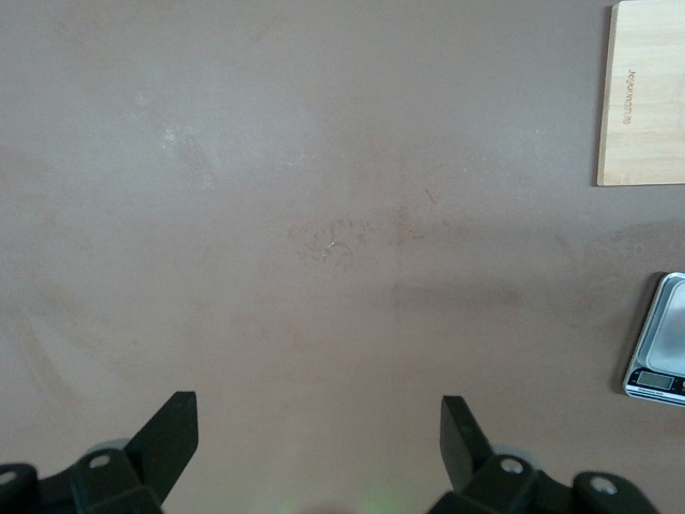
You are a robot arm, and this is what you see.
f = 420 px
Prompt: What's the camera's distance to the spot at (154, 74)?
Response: About 56.3cm.

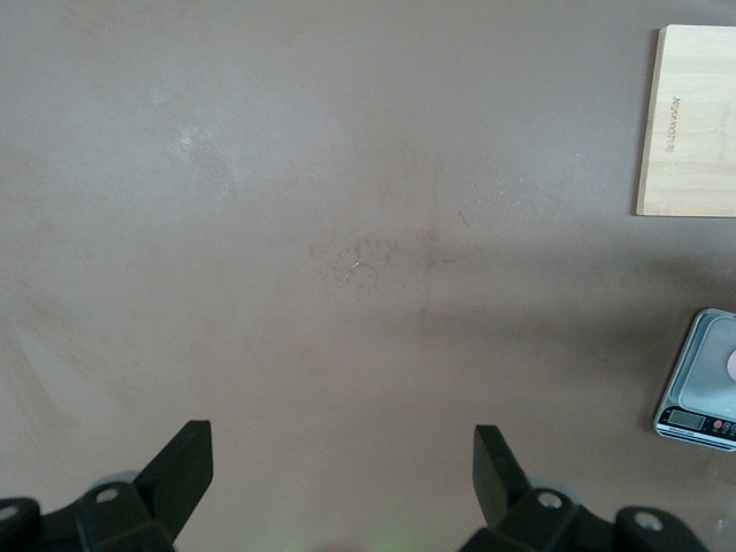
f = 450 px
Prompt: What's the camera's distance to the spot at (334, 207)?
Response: About 59.8cm.

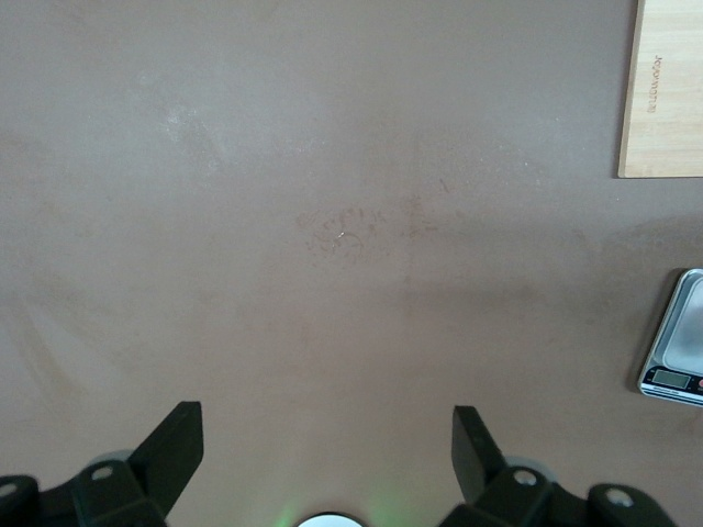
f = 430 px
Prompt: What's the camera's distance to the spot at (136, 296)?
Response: About 62.2cm.

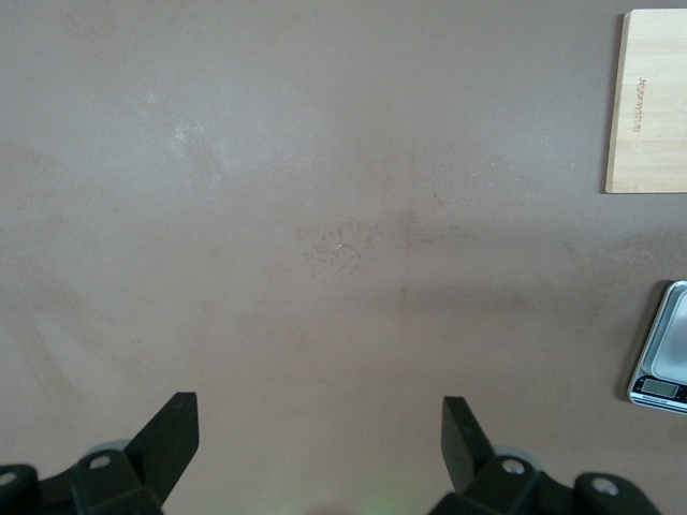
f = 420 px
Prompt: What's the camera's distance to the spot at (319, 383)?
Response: About 65.7cm.

